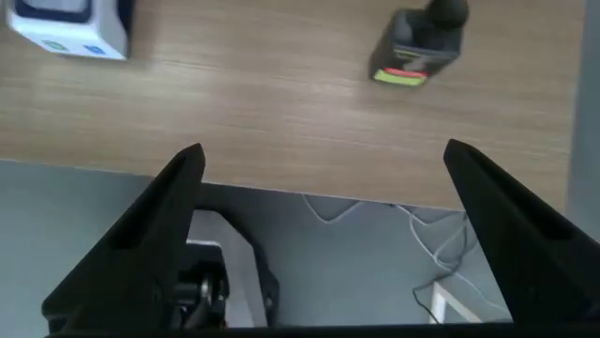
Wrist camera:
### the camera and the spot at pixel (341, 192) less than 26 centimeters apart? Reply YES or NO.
NO.

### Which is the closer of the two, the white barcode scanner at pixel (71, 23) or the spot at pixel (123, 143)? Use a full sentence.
Of the white barcode scanner at pixel (71, 23) and the spot at pixel (123, 143), the lower depth value goes to the white barcode scanner at pixel (71, 23).

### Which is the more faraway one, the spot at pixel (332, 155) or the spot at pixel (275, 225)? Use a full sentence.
Of the spot at pixel (332, 155) and the spot at pixel (275, 225), the one farther from the camera is the spot at pixel (275, 225).

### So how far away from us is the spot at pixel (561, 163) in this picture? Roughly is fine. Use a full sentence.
Looking through the camera, the spot at pixel (561, 163) is about 36 centimeters away.

